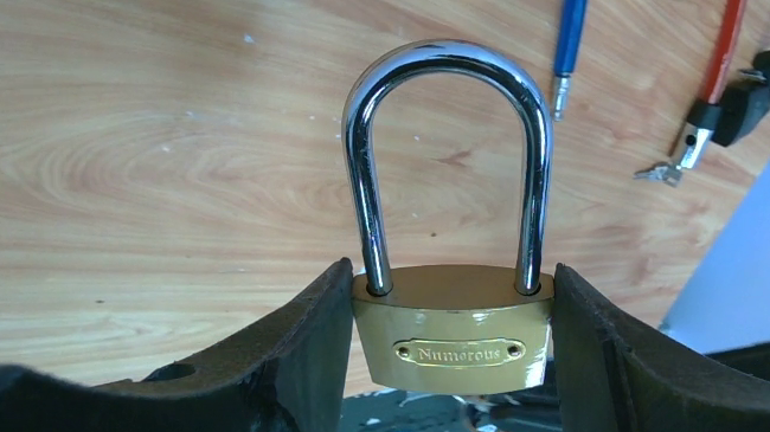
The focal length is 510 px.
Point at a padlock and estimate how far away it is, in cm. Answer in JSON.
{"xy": [451, 320], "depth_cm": 13.8}
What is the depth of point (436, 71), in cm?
11.4
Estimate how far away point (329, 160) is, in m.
0.266
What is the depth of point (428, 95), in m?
0.281
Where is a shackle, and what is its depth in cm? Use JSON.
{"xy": [459, 57], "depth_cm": 11.1}
